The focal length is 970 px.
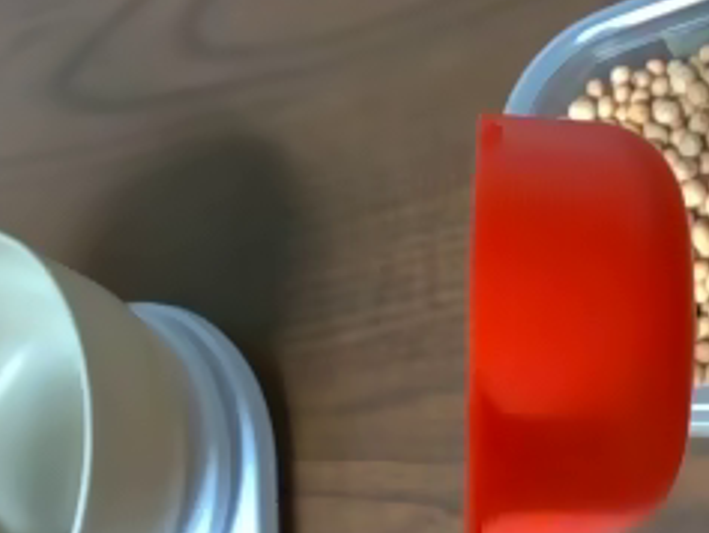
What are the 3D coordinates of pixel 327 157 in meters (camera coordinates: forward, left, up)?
(0.412, 0.010, 0.045)

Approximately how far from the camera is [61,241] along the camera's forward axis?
0.50 metres

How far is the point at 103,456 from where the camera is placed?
12.16 inches

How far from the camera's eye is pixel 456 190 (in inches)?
14.58

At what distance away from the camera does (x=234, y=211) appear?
436 millimetres

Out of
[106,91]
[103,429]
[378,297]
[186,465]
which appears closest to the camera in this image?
[103,429]

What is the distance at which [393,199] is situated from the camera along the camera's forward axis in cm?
38.7

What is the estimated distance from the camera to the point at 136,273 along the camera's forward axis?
1.526 feet

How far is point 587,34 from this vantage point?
10.57 inches

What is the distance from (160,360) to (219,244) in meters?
0.09

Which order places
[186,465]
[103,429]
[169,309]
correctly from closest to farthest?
1. [103,429]
2. [186,465]
3. [169,309]

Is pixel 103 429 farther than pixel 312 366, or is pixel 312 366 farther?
pixel 312 366

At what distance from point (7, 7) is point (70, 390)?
0.857 ft

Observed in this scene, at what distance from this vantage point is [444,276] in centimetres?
36.4

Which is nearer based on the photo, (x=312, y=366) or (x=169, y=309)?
(x=312, y=366)

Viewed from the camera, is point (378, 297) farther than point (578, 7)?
Yes

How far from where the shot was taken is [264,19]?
452 millimetres

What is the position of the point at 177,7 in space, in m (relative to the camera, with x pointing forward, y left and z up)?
(0.489, 0.083, 0.124)

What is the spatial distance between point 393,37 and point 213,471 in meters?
0.19

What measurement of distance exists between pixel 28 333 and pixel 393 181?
16.3cm

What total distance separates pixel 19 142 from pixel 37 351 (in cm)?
16.5

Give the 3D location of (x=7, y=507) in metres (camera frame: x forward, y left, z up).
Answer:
(0.423, 0.145, -0.102)

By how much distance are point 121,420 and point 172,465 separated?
0.04 m
